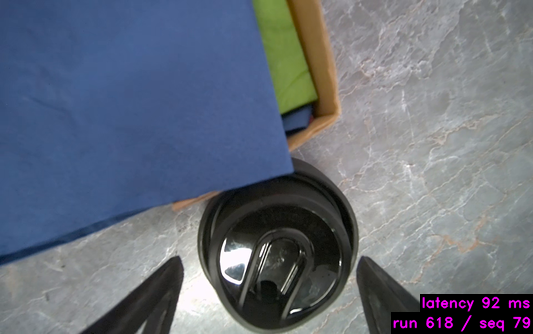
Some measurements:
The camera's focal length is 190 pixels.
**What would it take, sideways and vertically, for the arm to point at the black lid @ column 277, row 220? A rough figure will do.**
right 0 cm and up 2 cm

